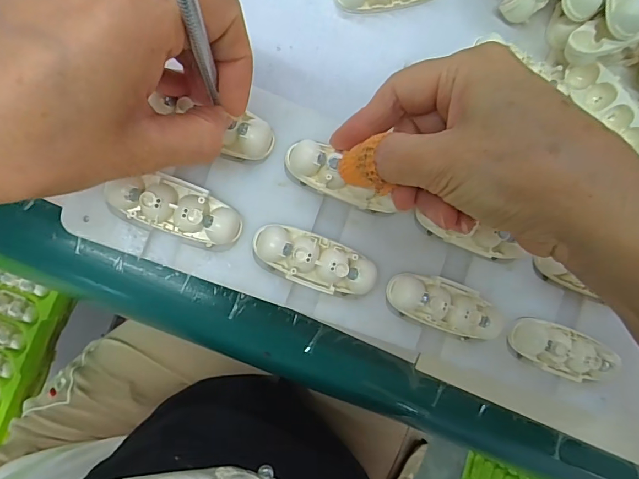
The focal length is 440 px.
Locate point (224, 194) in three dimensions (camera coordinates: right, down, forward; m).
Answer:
(-0.047, -0.023, 0.220)

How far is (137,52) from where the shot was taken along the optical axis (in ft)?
0.41

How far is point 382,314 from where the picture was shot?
0.767 ft

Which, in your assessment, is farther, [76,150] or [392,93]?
[392,93]

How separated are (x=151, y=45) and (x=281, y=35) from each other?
134 millimetres

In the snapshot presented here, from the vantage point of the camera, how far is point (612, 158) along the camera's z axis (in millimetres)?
139

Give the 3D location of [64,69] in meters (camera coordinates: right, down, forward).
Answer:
(-0.068, -0.046, 0.118)

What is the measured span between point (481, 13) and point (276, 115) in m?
0.14

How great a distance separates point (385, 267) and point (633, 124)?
0.550 feet

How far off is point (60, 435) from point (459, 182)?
37.3cm

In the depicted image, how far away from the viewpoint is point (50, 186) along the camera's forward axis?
136mm

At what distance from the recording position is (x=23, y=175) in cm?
12.8

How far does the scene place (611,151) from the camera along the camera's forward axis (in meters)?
0.14

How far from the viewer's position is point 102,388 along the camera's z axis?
0.37 metres

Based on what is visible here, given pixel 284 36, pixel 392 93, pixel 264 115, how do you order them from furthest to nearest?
pixel 284 36 → pixel 264 115 → pixel 392 93

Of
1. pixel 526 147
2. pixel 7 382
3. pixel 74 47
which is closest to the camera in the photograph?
pixel 74 47

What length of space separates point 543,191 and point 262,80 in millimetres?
159

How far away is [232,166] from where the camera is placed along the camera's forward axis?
0.726 ft

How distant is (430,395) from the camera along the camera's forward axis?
10.23 inches

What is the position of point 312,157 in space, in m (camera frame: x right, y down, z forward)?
(-0.004, -0.040, 0.213)

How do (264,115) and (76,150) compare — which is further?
(264,115)

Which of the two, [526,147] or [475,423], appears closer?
[526,147]

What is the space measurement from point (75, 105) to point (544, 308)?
9.58 inches
